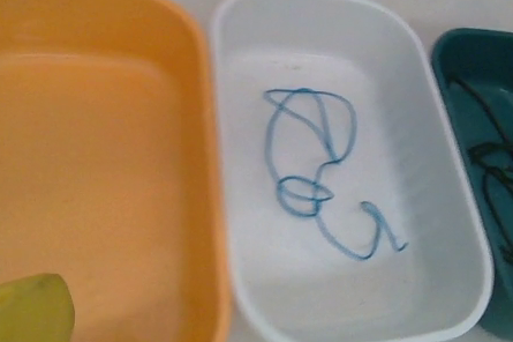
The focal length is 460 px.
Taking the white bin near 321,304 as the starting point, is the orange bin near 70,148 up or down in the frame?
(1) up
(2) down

1

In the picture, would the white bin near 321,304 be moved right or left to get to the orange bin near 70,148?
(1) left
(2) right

1

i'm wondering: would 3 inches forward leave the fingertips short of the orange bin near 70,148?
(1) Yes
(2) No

1

